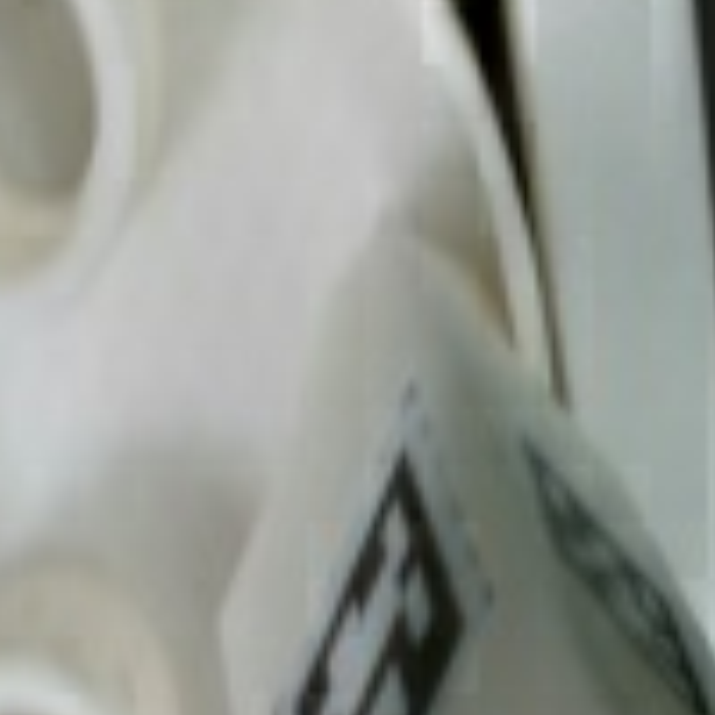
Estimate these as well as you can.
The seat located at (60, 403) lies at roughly 16.3 centimeters from the camera.
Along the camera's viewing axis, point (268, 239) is 16.0 centimeters out.
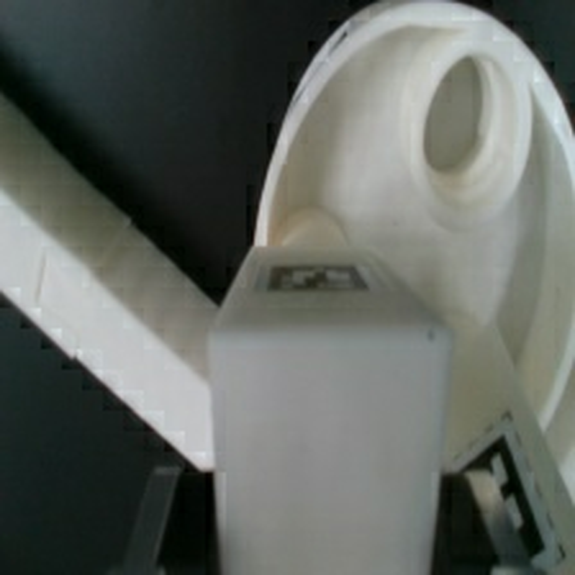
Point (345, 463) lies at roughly 6.5 centimeters from the camera.
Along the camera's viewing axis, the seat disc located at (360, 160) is 14.5 centimeters out.
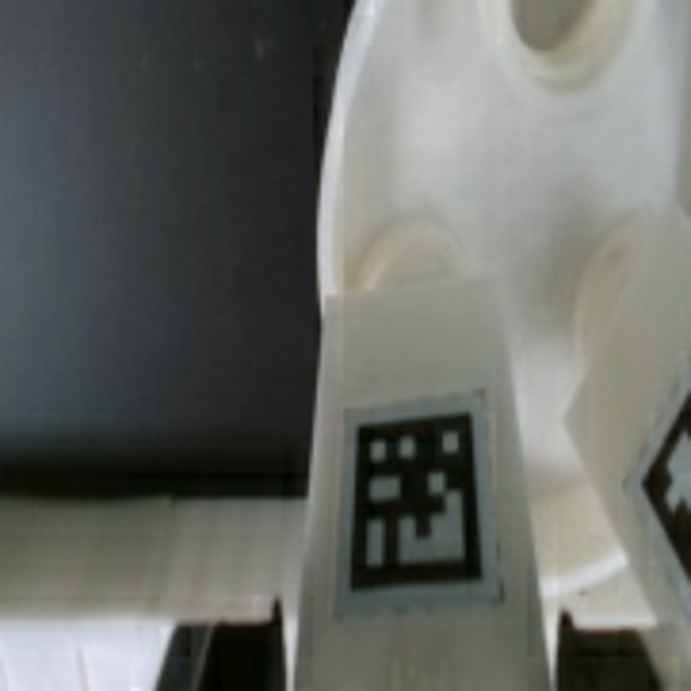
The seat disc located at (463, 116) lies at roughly 14.3 centimeters from the camera.
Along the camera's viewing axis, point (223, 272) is 16.3 centimeters out.
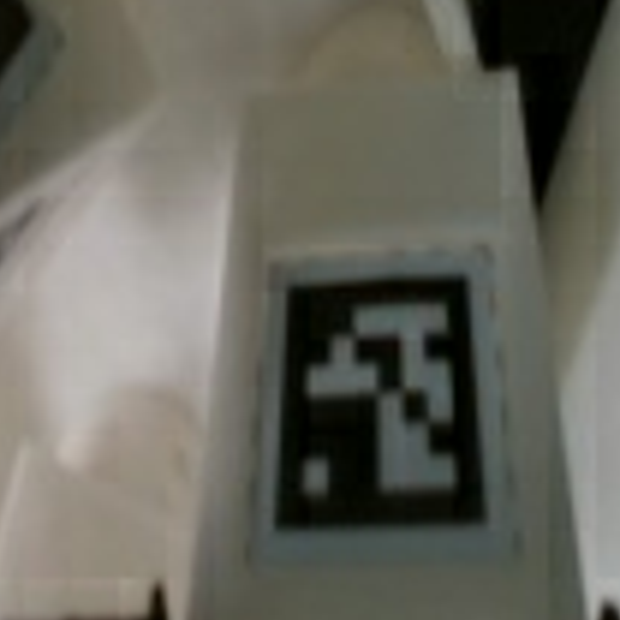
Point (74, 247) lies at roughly 15.4 centimeters from the camera.
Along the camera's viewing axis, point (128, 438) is 16.1 centimeters out.
